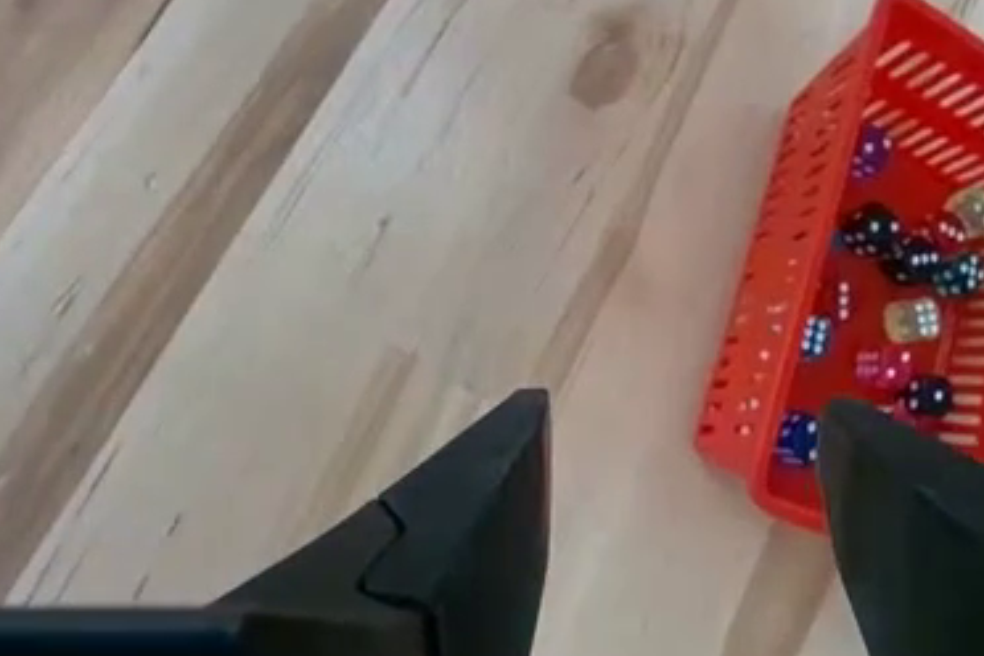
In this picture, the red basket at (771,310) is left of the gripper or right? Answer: right
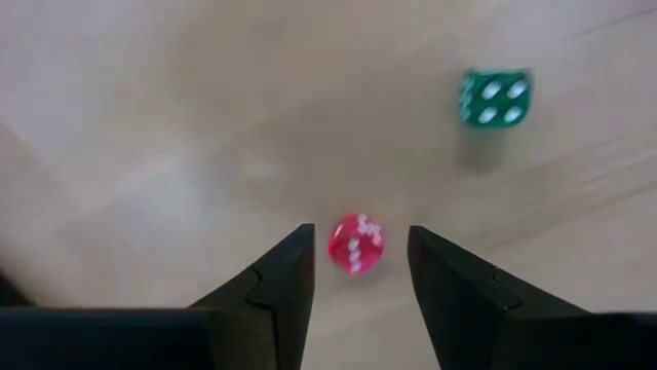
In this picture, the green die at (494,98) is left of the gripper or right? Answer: right
